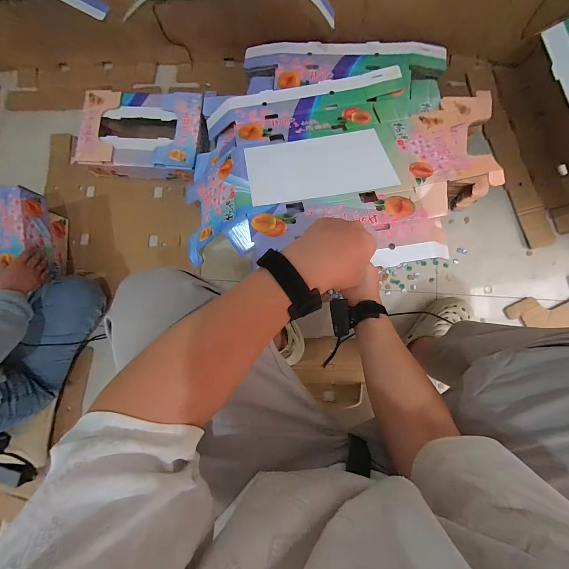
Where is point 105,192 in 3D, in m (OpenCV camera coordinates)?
(-0.653, -0.335, 0.977)

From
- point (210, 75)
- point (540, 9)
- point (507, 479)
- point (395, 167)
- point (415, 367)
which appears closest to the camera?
point (507, 479)

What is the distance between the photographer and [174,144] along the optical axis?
0.873 meters

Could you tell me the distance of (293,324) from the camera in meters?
0.814

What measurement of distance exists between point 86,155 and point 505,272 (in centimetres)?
141.2

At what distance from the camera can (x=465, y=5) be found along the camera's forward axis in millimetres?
831

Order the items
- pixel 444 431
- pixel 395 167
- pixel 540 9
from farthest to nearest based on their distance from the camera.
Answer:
1. pixel 540 9
2. pixel 395 167
3. pixel 444 431

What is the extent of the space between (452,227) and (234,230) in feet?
2.360

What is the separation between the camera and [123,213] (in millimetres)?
951

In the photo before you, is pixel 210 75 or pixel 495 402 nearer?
pixel 495 402

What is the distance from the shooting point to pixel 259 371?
37.1 centimetres

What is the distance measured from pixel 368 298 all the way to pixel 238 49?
3.521 ft

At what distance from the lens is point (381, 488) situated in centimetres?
27.2

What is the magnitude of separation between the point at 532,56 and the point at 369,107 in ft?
1.889

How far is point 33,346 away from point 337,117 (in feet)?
3.563

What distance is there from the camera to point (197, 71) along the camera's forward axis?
1.040m

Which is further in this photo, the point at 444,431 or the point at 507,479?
the point at 444,431

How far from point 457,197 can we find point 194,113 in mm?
888

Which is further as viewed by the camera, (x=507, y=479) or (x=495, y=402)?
(x=495, y=402)

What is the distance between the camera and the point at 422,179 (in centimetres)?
65.6

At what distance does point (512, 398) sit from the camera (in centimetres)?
34.4

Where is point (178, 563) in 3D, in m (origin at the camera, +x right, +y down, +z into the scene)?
(-0.078, 0.204, 0.196)

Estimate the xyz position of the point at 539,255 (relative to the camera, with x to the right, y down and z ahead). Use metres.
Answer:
(0.812, -0.093, 0.851)
